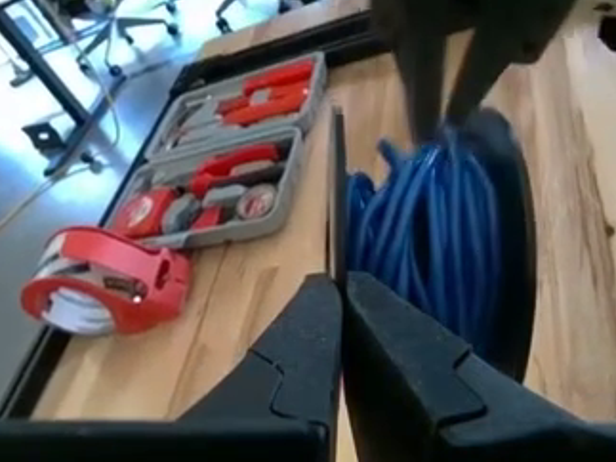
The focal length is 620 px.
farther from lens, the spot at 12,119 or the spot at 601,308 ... the spot at 12,119
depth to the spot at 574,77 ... 501 mm
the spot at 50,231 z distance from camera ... 2576 mm
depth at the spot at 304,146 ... 595 mm
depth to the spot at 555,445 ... 39 mm
